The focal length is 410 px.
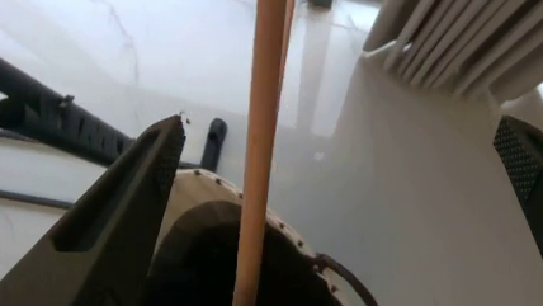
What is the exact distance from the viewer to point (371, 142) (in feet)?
3.549

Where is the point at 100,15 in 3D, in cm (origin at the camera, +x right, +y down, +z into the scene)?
(-42.8, -34.7, 105.5)

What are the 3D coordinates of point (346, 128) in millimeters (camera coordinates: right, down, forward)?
(202, -65, 1082)

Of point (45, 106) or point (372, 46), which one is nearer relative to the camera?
point (45, 106)

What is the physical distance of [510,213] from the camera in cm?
108.4

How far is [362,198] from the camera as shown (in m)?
1.077

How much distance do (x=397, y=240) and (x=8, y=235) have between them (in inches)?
39.49

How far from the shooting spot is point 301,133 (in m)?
1.069

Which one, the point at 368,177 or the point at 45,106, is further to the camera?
the point at 368,177

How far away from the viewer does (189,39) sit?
3.430 ft

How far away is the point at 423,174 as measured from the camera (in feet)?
3.546

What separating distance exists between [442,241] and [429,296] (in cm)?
15.1

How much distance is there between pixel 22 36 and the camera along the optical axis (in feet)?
3.514

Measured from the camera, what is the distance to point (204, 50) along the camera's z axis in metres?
1.045

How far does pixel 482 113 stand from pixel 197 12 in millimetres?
813

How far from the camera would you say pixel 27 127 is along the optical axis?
1.164 ft

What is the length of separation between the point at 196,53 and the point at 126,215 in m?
0.955

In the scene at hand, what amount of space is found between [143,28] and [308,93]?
0.448m

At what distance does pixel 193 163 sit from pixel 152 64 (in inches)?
10.63

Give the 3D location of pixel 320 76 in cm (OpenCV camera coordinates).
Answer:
(13.2, -20.5, 109.0)
